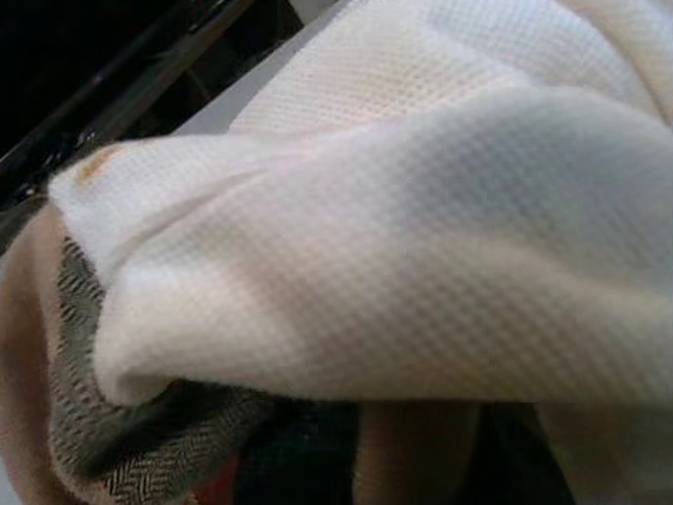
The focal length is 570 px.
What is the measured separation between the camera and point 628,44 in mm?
67

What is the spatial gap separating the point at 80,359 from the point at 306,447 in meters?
0.03

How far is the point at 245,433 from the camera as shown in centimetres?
6.5

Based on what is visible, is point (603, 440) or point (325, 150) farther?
point (603, 440)

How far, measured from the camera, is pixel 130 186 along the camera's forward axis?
60mm

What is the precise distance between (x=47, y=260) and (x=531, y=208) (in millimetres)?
55

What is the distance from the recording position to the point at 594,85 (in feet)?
0.21

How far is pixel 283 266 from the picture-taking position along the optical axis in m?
0.05

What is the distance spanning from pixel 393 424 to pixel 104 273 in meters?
0.03

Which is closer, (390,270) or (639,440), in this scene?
(390,270)

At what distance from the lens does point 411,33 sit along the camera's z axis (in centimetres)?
6.4

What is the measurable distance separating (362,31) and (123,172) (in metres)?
0.03

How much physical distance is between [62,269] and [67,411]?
0.02 metres

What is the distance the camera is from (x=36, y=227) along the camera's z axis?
7.1 cm

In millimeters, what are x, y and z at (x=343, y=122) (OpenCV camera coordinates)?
(1, -15, 64)

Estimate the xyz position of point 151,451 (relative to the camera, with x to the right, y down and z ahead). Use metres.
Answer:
(-0.021, 0.023, 0.065)

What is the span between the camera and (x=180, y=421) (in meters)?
0.06

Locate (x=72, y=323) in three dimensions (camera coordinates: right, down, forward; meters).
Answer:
(-0.031, 0.008, 0.067)

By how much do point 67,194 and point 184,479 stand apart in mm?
36

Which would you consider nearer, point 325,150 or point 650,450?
point 325,150

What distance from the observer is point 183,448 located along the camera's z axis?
0.06 meters
